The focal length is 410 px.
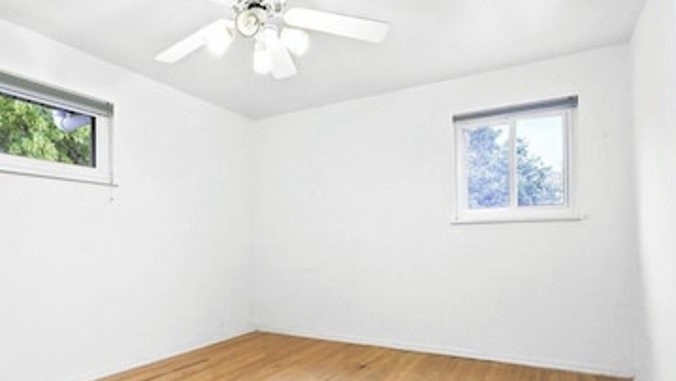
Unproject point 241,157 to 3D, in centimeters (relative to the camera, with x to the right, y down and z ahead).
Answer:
(-112, -34, 459)

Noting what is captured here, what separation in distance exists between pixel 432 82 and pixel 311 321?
2588 millimetres

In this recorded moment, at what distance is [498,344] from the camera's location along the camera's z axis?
3472 mm

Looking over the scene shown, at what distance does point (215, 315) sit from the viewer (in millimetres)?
3935

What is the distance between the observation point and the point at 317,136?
4463 millimetres

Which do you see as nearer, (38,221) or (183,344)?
(38,221)

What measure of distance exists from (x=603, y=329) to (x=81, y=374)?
3827 millimetres

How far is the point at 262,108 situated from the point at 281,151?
0.50 meters

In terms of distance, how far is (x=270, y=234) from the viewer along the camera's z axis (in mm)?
4573

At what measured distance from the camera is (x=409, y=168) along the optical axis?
157 inches

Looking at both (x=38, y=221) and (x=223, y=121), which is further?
(x=223, y=121)

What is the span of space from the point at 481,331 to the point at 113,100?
354cm

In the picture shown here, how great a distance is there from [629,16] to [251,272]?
3781 millimetres

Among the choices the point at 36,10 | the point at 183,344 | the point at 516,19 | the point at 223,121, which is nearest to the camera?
the point at 36,10

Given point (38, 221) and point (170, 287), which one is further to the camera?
point (170, 287)

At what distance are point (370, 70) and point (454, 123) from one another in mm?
904

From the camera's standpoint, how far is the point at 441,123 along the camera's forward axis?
12.8 feet

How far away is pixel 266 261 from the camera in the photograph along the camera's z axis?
455 centimetres

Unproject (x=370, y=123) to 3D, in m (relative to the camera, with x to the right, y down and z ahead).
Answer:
(0.26, -0.61, 4.22)

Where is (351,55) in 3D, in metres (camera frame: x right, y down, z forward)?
(0.05, -0.98, 3.32)

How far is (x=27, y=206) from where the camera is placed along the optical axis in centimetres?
250

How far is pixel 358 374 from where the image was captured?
305cm

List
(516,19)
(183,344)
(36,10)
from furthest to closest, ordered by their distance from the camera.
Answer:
1. (183,344)
2. (516,19)
3. (36,10)
